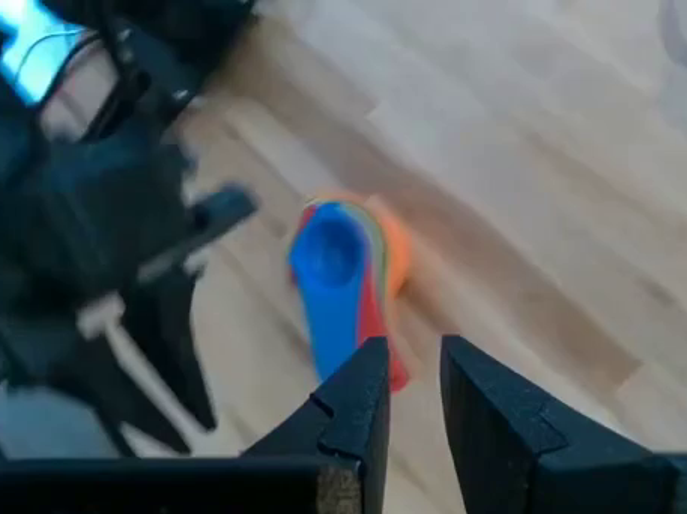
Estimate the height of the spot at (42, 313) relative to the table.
247 millimetres.
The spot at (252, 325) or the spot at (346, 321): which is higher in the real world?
The spot at (346, 321).
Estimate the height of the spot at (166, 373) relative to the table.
193 millimetres.
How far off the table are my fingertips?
261 millimetres.
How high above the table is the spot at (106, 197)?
257 millimetres.
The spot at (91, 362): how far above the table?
234 millimetres.
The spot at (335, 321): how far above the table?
72 millimetres.
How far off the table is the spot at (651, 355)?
0 millimetres.
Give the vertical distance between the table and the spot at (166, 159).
239 millimetres.
